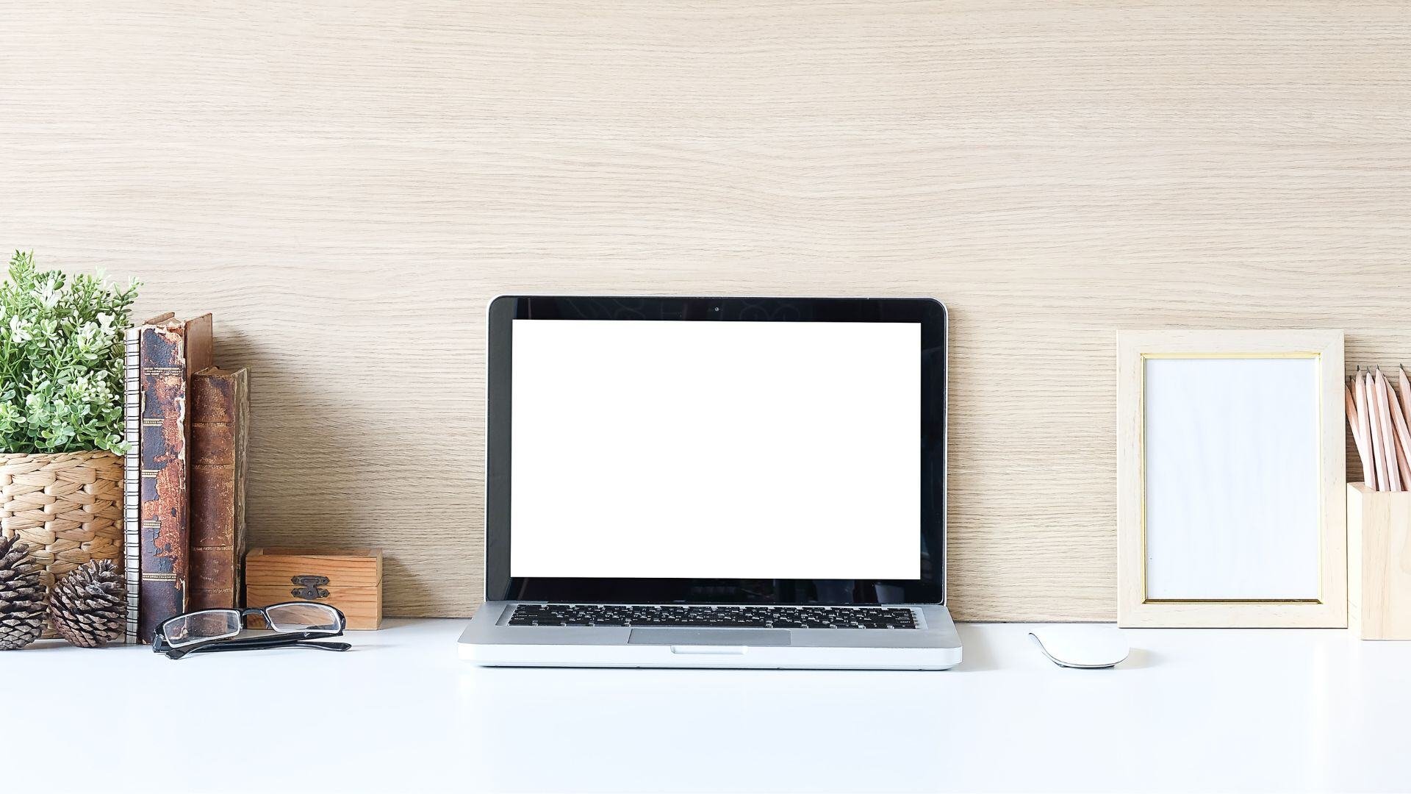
The actual distance between pixel (1337, 408) and the eyeglasses near (231, 622) is close to 30.6in.
The camera depth at pixel (1337, 408) is 38.3in.
In camera coordinates, the wooden pencil near (1366, 431) has a depth of 37.7in.
Seen from the camera, the laptop keyboard lies at a depth of 37.2in.
The camera depth at the eyeglasses is 36.4in.
